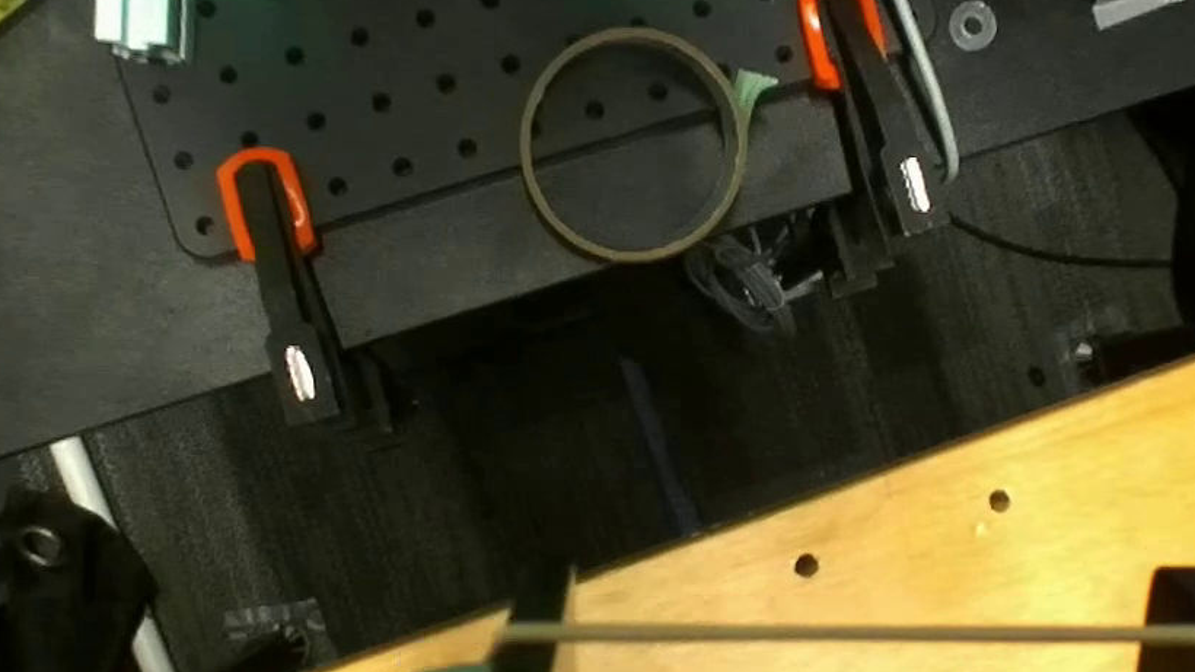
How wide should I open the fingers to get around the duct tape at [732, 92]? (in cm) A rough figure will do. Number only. 9
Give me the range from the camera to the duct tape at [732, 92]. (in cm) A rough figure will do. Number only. 43
